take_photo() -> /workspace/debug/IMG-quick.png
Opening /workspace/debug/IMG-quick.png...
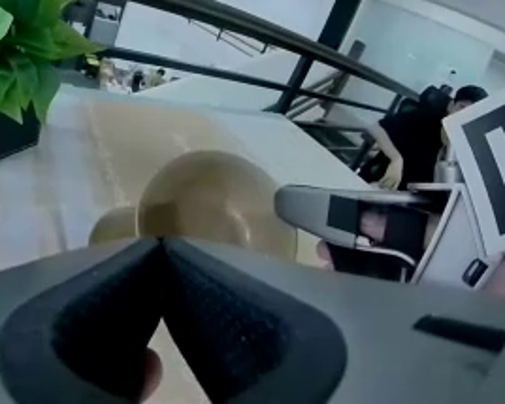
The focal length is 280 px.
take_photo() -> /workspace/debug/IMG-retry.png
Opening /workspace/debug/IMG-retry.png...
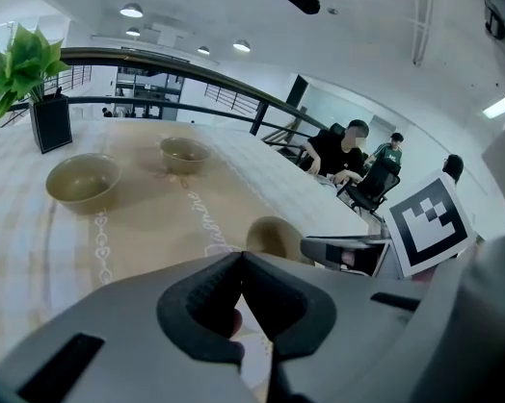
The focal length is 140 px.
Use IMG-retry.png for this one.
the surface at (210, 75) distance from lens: 58.4 cm
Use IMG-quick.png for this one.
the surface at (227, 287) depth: 8.6 cm
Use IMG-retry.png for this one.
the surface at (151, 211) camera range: 20.5 cm
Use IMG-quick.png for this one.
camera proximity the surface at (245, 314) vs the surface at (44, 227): the surface at (245, 314)
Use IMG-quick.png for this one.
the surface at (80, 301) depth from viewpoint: 6.9 cm
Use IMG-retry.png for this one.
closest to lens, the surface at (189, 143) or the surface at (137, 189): the surface at (137, 189)
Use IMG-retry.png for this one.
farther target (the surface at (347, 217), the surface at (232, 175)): the surface at (347, 217)
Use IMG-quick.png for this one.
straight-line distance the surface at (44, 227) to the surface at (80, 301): 26.2 cm
